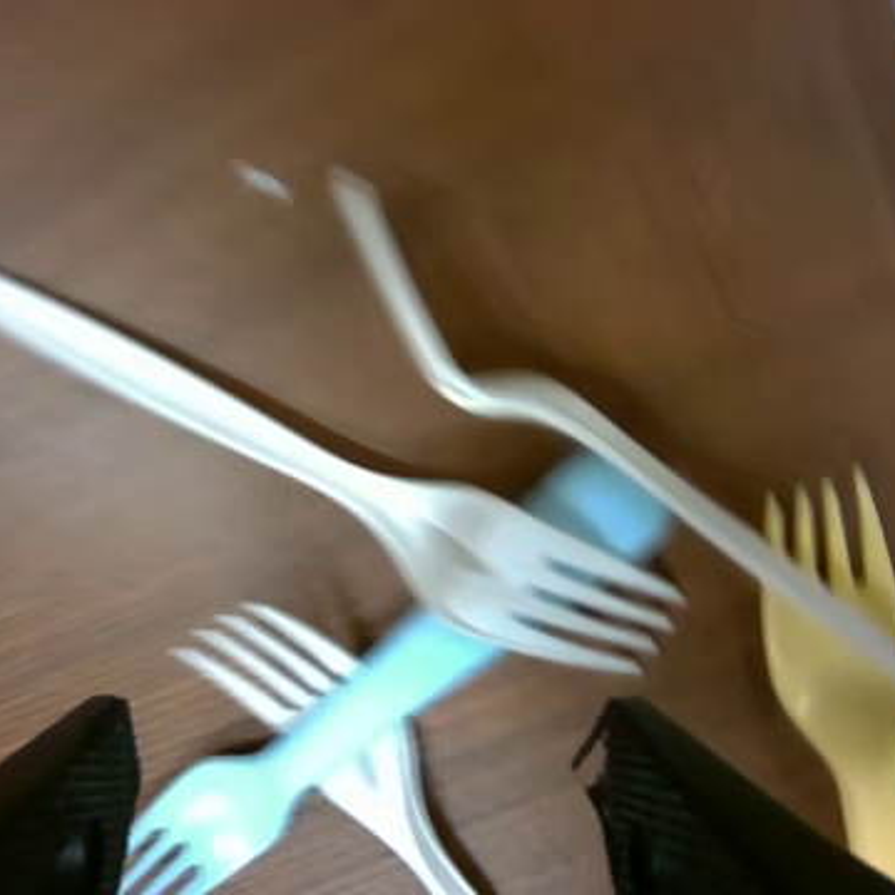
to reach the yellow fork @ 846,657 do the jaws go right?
yes
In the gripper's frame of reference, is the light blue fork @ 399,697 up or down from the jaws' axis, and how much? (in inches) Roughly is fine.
down by 2 in
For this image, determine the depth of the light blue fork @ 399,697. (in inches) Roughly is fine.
roughly 7 in
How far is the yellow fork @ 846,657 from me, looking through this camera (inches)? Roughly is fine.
roughly 6 in
